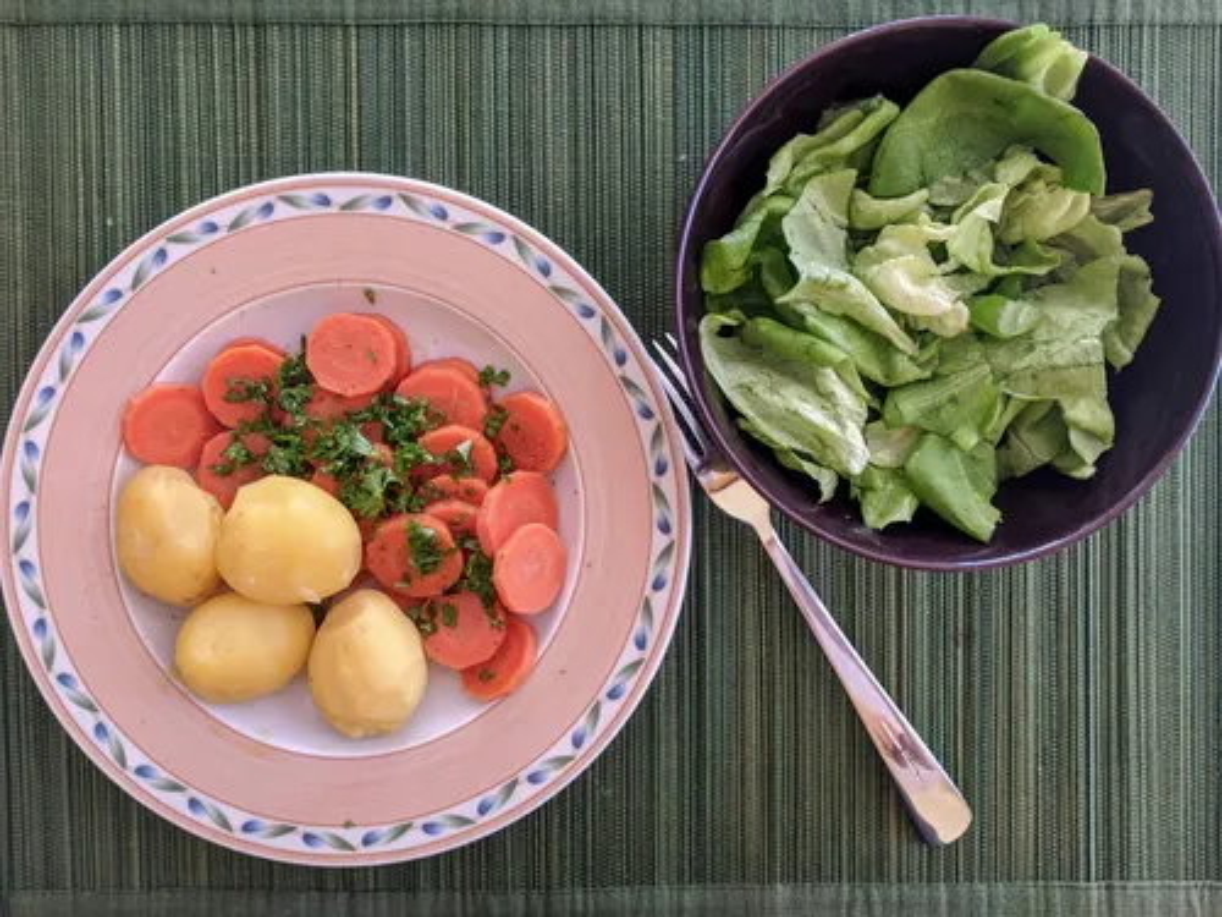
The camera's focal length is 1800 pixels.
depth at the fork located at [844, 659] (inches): 23.9
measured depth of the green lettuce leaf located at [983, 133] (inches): 21.5
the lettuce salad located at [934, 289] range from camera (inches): 21.1
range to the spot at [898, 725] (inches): 24.0
